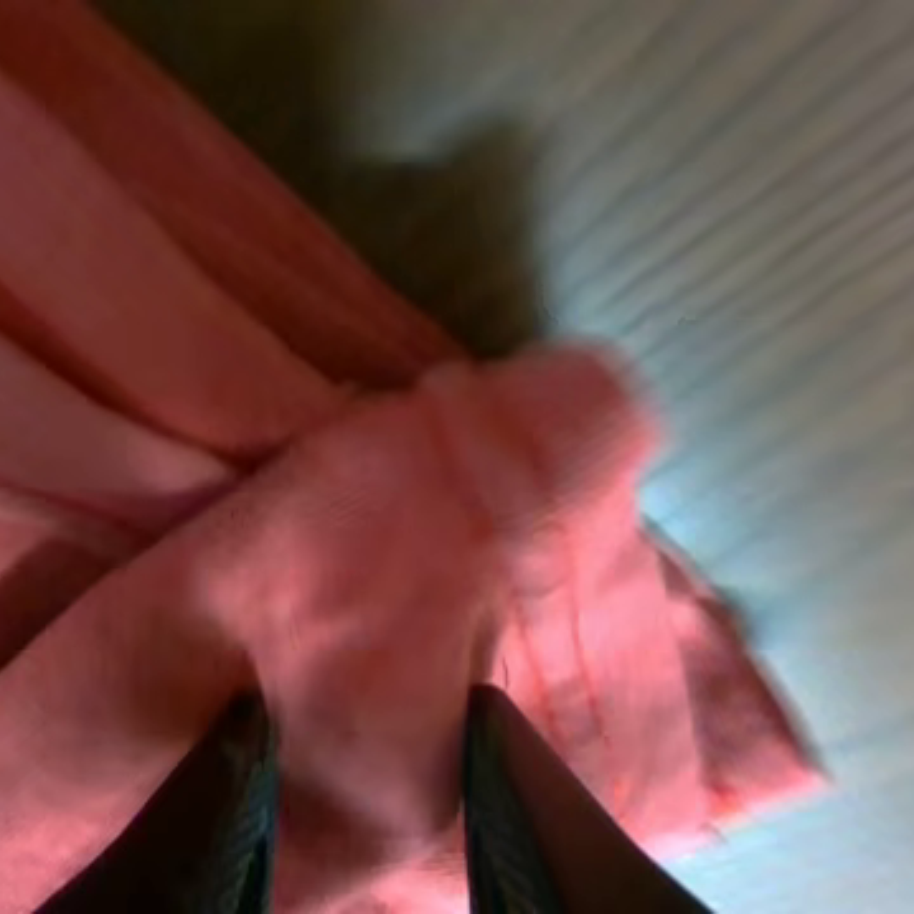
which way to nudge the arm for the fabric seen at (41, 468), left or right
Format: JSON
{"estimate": "left"}

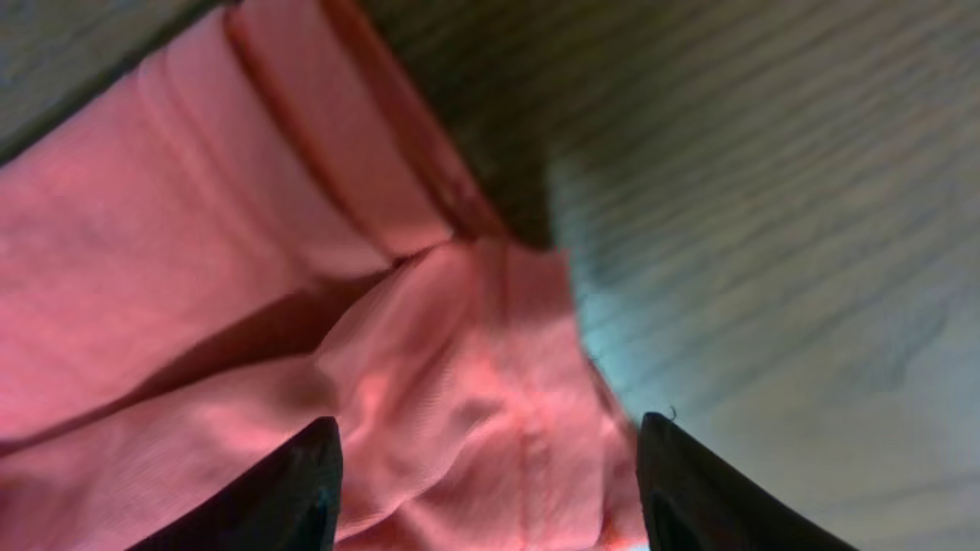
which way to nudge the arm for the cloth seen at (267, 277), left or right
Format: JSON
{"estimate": "left"}

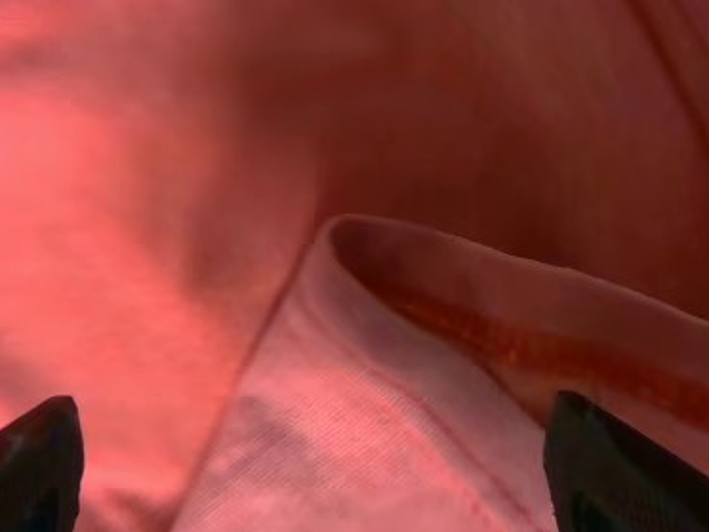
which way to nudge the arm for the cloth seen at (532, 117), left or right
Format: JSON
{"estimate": "right"}

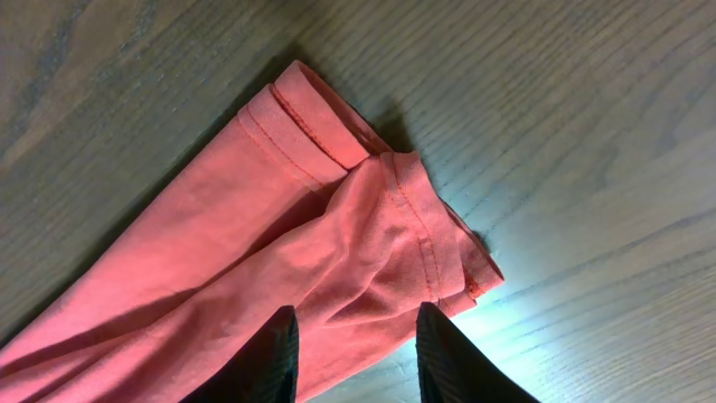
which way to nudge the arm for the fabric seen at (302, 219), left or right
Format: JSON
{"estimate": "left"}

